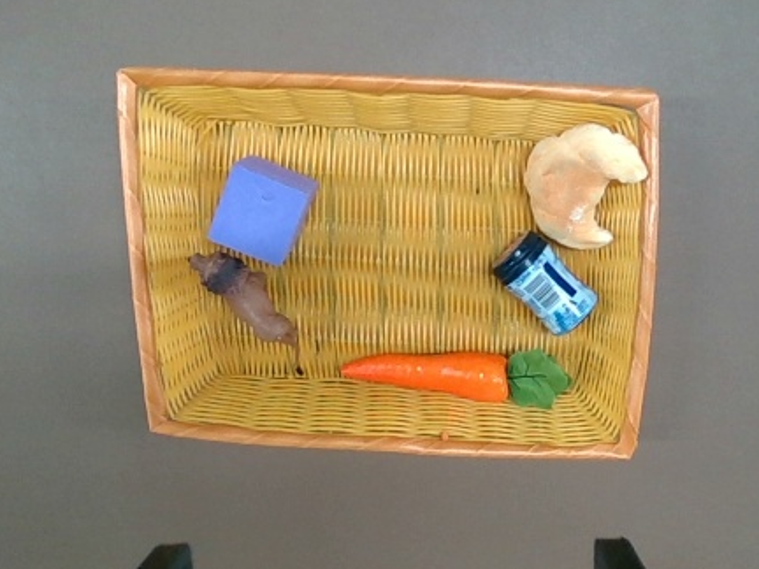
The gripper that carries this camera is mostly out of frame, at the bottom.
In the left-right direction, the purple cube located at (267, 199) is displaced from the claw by 11.4 cm left.
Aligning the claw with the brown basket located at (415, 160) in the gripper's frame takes 0.7 cm left and 12.9 cm up.
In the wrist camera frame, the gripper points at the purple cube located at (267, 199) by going up.
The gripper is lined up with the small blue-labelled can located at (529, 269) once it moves 8.2 cm right and 4.3 cm up.
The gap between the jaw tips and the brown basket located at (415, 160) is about 42.4 cm.
